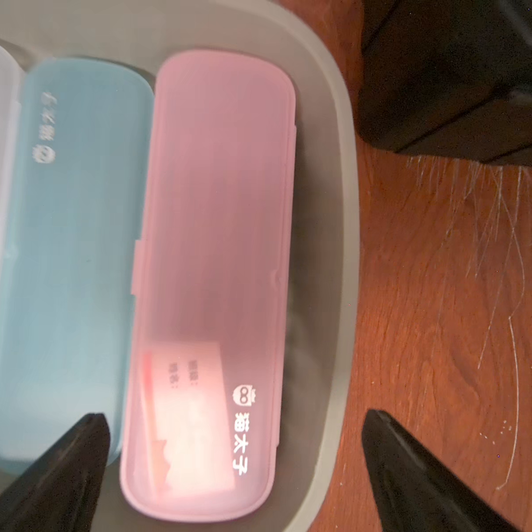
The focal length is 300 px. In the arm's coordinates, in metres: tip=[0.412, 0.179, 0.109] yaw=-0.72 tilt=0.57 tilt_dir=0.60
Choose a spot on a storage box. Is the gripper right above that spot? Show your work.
Storage box: at (344, 258)
Where the gripper would land: (228, 387)
Error right in the picture ~ 0.051 m
Error up in the picture ~ 0.058 m
Picture right, in the arm's axes = (cos(yaw), sin(yaw)) = (cos(-0.72), sin(-0.72)) = (0.752, -0.659)
Picture up, in the arm's axes = (-sin(yaw), cos(yaw)) = (0.659, 0.752)
Move = error right * picture right + error up * picture up = 0.051 * (0.752, -0.659) + 0.058 * (0.659, 0.752) = (0.077, 0.010) m
New position = tip + move = (0.412, 0.179) + (0.077, 0.010) = (0.489, 0.189) m
Distance to move = sqrt(0.077**2 + 0.010**2) = 0.078 m
Lined up (within 0.02 m)? 0.078 >= 0.02, so no
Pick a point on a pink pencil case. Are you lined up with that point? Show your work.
Pink pencil case: at (216, 231)
Where the gripper would land: (228, 387)
Error right in the picture ~ -0.007 m
Error up in the picture ~ 0.071 m
Picture right, in the arm's axes = (cos(yaw), sin(yaw)) = (cos(-0.72), sin(-0.72)) = (0.752, -0.659)
Picture up, in the arm's axes = (-sin(yaw), cos(yaw)) = (0.659, 0.752)
Move = error right * picture right + error up * picture up = -0.007 * (0.752, -0.659) + 0.071 * (0.659, 0.752) = (0.042, 0.058) m
New position = tip + move = (0.412, 0.179) + (0.042, 0.058) = (0.454, 0.237) m
Distance to move = sqrt(0.042**2 + 0.058**2) = 0.072 m
Lined up (within 0.02 m)? 0.072 >= 0.02, so no
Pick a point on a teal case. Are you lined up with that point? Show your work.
Teal case: at (70, 258)
Where the gripper would land: (228, 387)
Error right in the picture ~ -0.085 m
Error up in the picture ~ 0.060 m
Picture right, in the arm's axes = (cos(yaw), sin(yaw)) = (cos(-0.72), sin(-0.72)) = (0.752, -0.659)
Picture up, in the arm's axes = (-sin(yaw), cos(yaw)) = (0.659, 0.752)
Move = error right * picture right + error up * picture up = -0.085 * (0.752, -0.659) + 0.060 * (0.659, 0.752) = (-0.024, 0.101) m
New position = tip + move = (0.412, 0.179) + (-0.024, 0.101) = (0.388, 0.280) m
Distance to move = sqrt((-0.024)**2 + 0.101**2) = 0.104 m
Lined up (within 0.02 m)? 0.104 >= 0.02, so no
